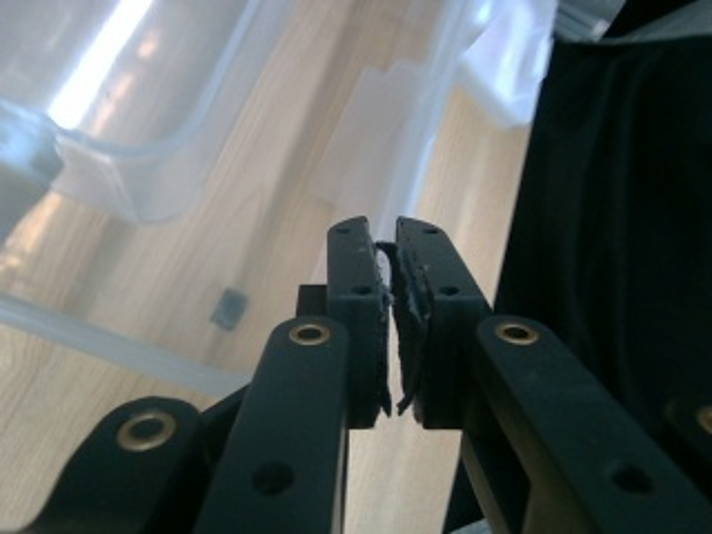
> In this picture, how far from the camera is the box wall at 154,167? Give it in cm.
21.1
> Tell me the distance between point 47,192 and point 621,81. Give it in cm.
32.6
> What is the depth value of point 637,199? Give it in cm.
25.6
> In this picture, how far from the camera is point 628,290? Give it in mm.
245
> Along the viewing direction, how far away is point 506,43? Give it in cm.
19.3
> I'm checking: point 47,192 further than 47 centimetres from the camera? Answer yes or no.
No.
